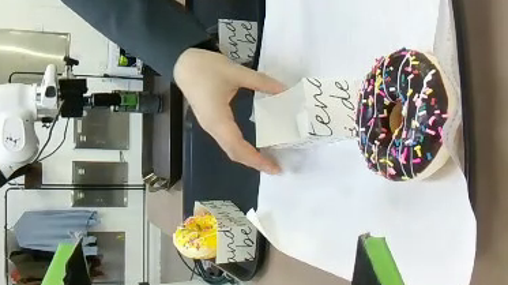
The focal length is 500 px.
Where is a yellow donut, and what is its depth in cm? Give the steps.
Pixel: (195, 237)
Edge pixels: (195, 216), (195, 258)
Size in pixels = 258 − 216 = 42 px
True size ≈ 5.6 cm
Distance = focal length × true size / size in pixels = 500 × 5.6 / 42 = 66.7 cm
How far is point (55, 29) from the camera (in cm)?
400.8
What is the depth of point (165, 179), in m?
0.971
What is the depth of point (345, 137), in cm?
39.2
